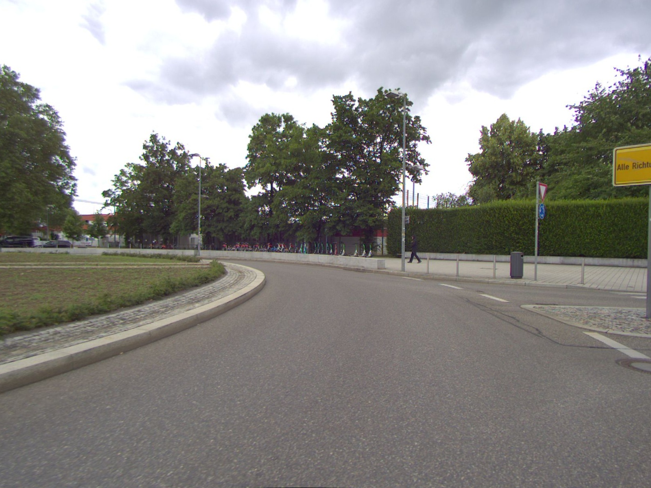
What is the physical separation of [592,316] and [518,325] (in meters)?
2.24

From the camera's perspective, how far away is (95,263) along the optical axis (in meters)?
13.2

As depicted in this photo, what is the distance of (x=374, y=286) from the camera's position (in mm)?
12507

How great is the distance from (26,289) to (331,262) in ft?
57.6

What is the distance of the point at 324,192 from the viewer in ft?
137

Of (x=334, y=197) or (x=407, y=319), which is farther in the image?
(x=334, y=197)

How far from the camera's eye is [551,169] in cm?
3710

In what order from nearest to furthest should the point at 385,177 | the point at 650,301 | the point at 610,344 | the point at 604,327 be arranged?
1. the point at 610,344
2. the point at 604,327
3. the point at 650,301
4. the point at 385,177

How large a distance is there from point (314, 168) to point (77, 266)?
26386mm

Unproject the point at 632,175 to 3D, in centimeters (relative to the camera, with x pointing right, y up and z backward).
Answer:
(653, 140, -895)

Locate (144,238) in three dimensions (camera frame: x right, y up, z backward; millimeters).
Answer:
(-30871, 872, -66572)

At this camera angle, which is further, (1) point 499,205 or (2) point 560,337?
(1) point 499,205

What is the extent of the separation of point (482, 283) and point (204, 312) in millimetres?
10933

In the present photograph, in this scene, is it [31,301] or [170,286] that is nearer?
[31,301]

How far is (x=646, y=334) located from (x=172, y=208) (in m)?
56.2

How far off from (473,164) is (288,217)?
65.6ft

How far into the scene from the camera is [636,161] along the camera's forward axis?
8.88 meters

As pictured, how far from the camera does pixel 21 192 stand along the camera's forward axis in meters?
43.2

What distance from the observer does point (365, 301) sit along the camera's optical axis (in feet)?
30.7

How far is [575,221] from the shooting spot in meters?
25.9

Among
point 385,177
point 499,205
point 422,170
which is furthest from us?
point 422,170

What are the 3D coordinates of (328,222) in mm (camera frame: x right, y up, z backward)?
(214, 1891, -36369)

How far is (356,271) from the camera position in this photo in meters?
18.7
